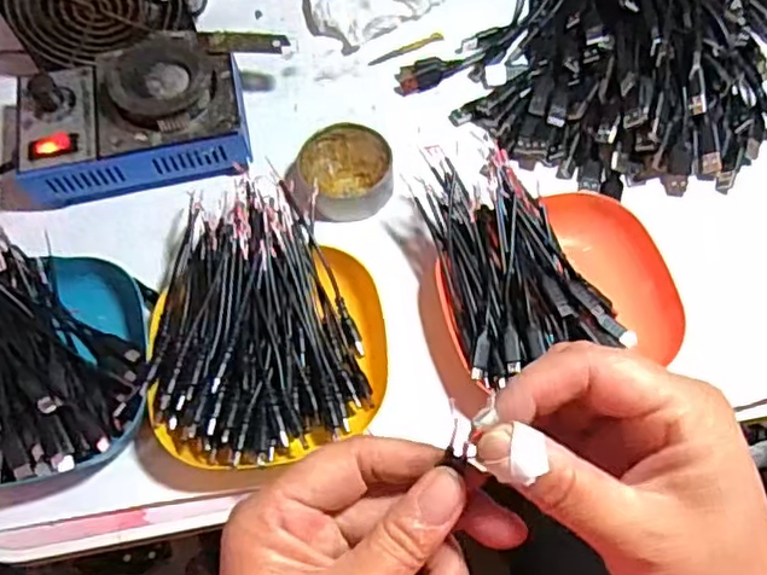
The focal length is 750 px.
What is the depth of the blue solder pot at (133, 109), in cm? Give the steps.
Opposite edges: (17, 140), (242, 94)
True size ≈ 15.8 cm
Apparent size = sqrt((242 - 17)^2 + (140 - 94)^2) = 230 px
Distance = focal length * true size / apparent size = 750 * 15.8 / 230 = 51.5 cm
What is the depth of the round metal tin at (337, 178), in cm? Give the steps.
Opposite edges: (295, 172), (392, 172)
True size ≈ 6.7 cm
Apparent size = 392 - 295 = 97 px
Distance = focal length * true size / apparent size = 750 * 6.7 / 97 = 51.8 cm
